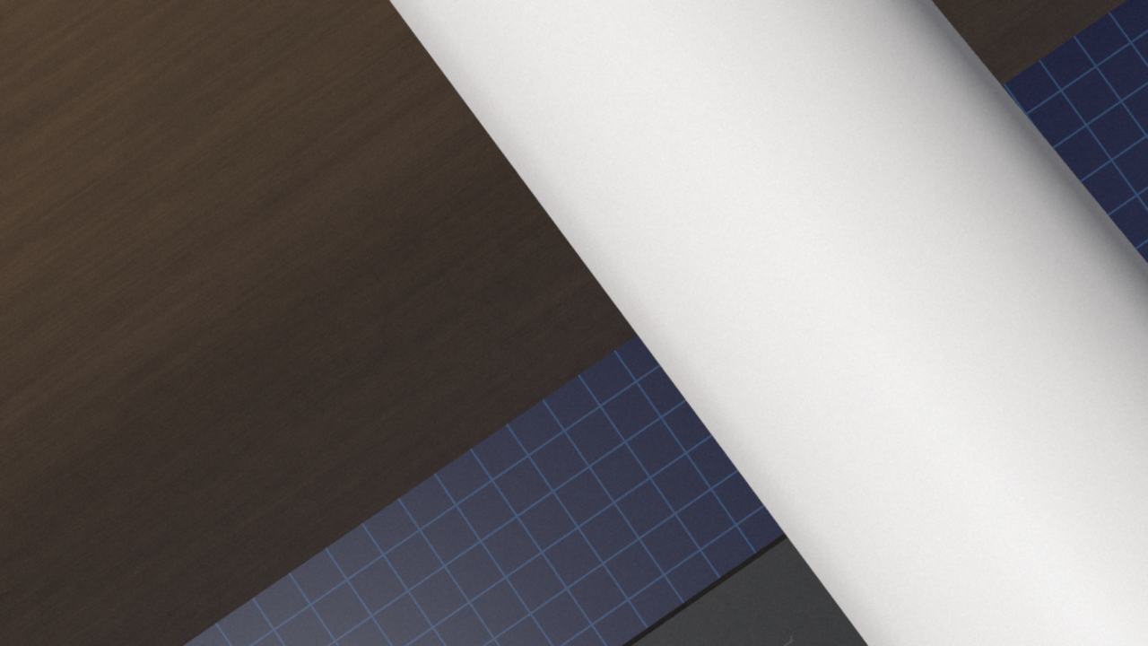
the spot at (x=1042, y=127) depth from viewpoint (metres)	2.16
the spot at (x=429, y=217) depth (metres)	1.37
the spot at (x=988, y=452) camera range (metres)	0.48
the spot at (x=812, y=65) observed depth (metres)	0.50
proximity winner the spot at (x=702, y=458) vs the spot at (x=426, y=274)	spot at (x=426, y=274)
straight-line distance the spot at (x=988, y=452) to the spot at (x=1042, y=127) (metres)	1.71
